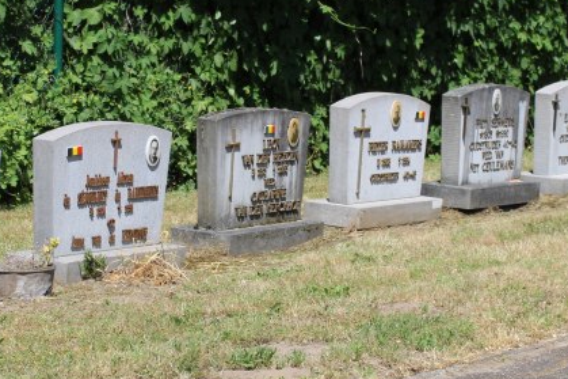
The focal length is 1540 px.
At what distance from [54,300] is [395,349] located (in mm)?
2582

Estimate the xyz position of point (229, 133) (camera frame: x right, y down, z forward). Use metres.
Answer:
(-0.43, -0.44, 12.07)

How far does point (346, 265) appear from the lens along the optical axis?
11.3 meters

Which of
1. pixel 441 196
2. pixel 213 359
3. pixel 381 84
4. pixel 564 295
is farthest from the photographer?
pixel 381 84

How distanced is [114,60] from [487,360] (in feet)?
24.6

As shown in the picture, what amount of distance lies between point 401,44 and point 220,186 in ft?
21.6

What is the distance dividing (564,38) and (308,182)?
19.8 feet

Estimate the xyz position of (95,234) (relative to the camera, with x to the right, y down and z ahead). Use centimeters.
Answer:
(-134, 32, 1090)

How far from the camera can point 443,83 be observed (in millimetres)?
18875

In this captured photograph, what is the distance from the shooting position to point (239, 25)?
1609 centimetres

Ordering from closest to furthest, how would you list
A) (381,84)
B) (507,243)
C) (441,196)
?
(507,243)
(441,196)
(381,84)

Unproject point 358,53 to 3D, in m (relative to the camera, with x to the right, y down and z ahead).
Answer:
(0.84, -1.54, 17.52)

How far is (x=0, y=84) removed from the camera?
1392cm

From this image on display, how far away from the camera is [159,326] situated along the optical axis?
8999 millimetres

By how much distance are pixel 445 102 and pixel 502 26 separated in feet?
16.3

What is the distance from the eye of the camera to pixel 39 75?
14.2 meters

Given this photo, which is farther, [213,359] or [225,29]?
[225,29]

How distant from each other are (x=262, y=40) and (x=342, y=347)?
8338 millimetres

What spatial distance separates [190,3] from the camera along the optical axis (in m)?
15.6

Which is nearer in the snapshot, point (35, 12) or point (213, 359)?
point (213, 359)

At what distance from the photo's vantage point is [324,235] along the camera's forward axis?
13.1m

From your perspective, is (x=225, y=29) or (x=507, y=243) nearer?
(x=507, y=243)

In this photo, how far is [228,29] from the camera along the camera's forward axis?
15949 mm
